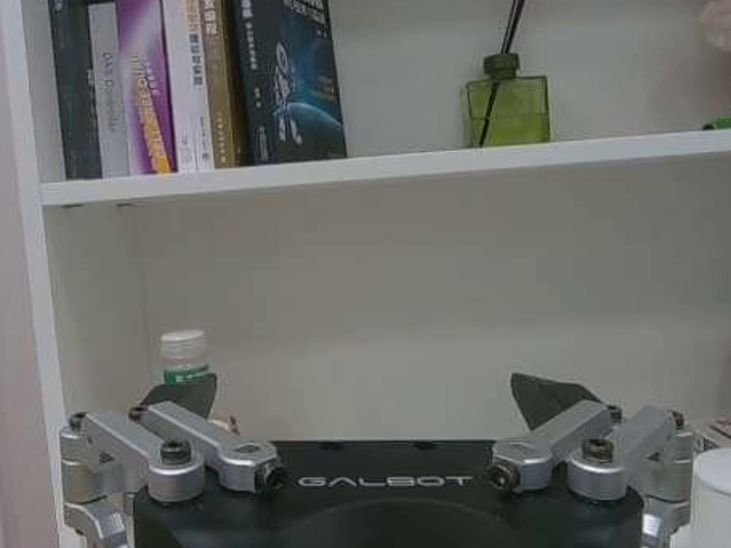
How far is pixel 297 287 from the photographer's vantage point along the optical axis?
0.760 metres

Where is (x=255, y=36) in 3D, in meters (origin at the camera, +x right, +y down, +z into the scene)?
(-0.098, -0.211, 0.546)

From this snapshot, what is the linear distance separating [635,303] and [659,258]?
6.1cm

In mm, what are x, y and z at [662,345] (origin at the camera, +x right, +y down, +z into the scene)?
(358, 85, 785)

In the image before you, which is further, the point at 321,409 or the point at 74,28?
the point at 321,409

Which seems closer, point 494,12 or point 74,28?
point 74,28

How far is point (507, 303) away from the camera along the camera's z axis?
0.772 m

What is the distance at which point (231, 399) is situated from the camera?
2.536 feet

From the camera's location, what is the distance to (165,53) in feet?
1.833

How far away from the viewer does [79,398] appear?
551mm

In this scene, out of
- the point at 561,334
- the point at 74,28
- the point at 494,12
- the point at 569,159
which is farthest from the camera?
the point at 561,334

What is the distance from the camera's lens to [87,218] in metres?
0.596

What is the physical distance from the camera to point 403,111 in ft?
2.426

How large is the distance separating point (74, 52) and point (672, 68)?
2.156ft

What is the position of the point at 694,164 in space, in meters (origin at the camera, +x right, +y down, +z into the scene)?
(0.376, -0.126, 0.734)

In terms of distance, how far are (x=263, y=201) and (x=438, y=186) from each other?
191 millimetres

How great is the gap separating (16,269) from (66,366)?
0.733ft

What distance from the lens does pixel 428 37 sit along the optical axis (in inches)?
28.80

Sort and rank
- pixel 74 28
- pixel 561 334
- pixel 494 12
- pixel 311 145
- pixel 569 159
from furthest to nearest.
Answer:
pixel 561 334 → pixel 494 12 → pixel 311 145 → pixel 74 28 → pixel 569 159

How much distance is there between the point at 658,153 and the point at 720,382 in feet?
1.486

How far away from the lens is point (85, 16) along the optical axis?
55.8cm

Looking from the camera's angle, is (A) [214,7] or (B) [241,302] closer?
(A) [214,7]

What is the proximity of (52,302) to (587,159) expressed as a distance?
435 mm
